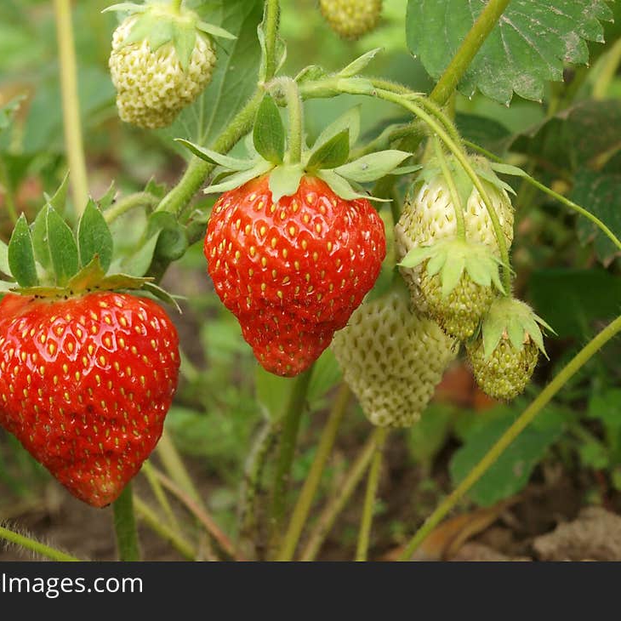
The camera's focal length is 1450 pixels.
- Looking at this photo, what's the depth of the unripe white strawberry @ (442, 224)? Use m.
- It's about 0.240 metres away.
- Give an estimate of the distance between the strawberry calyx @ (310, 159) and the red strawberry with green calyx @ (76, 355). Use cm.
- Somewhere around 5.2 centimetres.
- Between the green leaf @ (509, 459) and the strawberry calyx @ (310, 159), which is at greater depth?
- The green leaf lies farther out.
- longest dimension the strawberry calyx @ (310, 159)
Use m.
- About 0.040 metres.
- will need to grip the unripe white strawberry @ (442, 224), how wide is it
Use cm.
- Just about 2.2 centimetres.
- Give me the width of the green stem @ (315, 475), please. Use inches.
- Close to 0.1 inches.
